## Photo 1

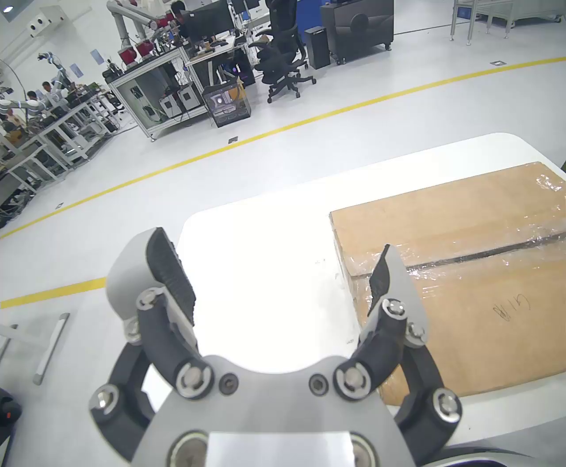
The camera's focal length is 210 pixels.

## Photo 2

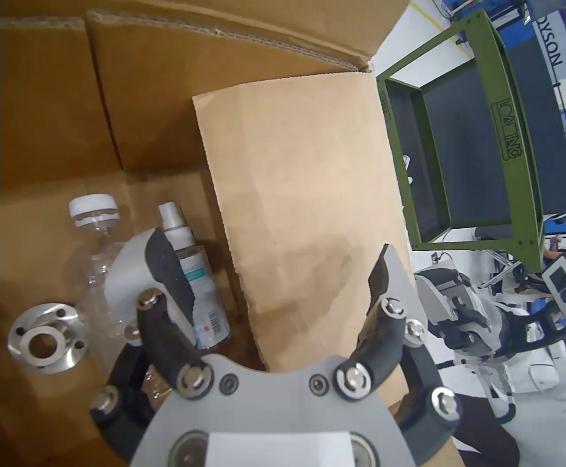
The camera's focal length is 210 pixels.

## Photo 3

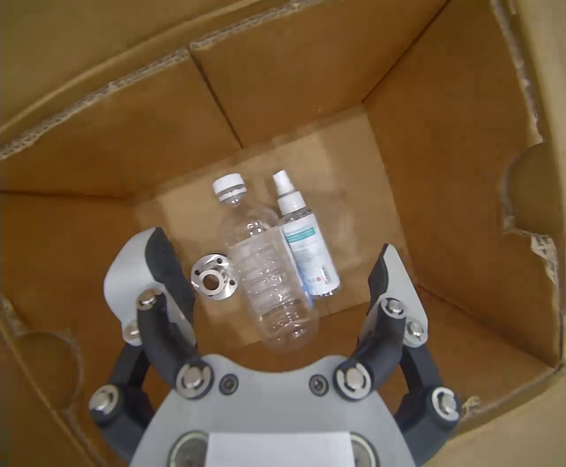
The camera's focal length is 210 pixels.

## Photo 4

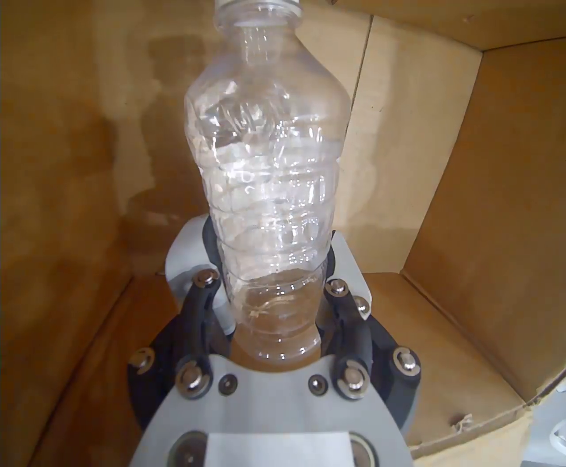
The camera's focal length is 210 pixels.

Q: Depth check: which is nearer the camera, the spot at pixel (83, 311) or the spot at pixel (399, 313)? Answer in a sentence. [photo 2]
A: Out of the spot at pixel (83, 311) and the spot at pixel (399, 313), closest to the camera is the spot at pixel (399, 313).
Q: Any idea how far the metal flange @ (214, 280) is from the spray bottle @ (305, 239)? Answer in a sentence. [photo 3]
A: The real-world distance between the metal flange @ (214, 280) and the spray bottle @ (305, 239) is approximately 0.11 meters.
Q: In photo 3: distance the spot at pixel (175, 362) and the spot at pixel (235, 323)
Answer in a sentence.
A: distance from the spot at pixel (175, 362) to the spot at pixel (235, 323) is roughly 0.20 meters
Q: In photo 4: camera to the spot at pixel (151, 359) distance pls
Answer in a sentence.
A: From the look of it, the spot at pixel (151, 359) is 0.07 meters from the camera.
